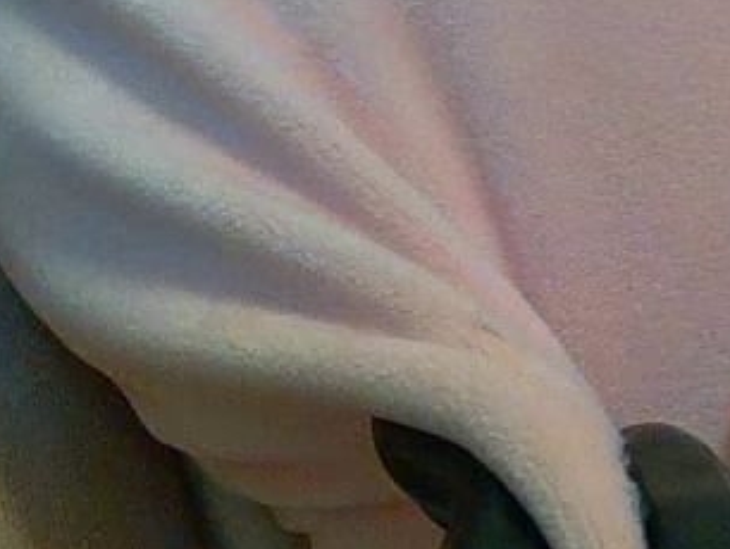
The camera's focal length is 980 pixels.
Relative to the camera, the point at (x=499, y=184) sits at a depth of 0.111 meters.
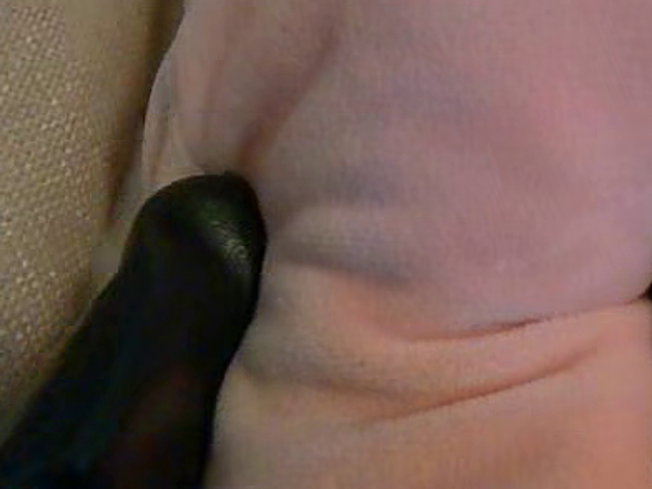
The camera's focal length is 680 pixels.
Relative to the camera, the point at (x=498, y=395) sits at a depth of 0.065 meters.
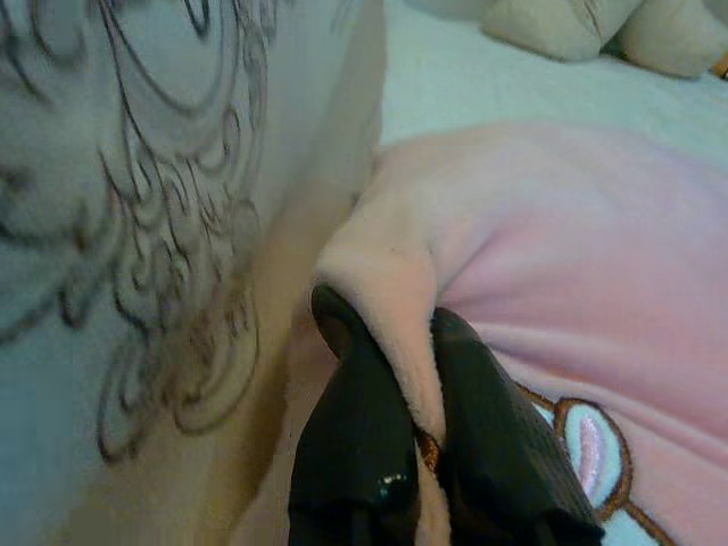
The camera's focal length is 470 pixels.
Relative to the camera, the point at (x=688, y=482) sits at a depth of 0.100 meters.
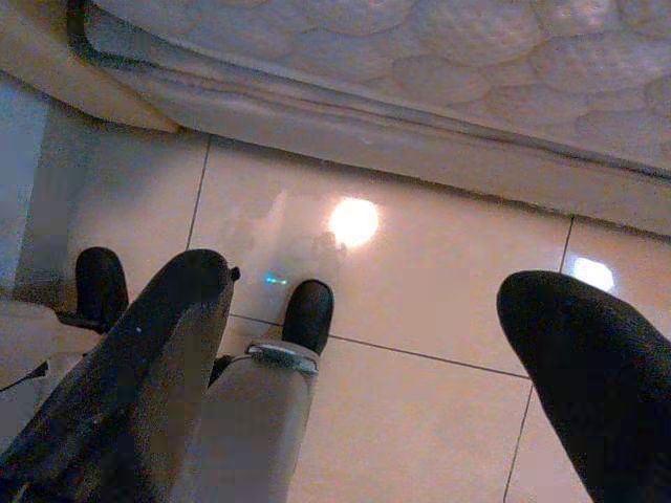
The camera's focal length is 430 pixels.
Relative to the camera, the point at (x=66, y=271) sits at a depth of 0.647 meters.
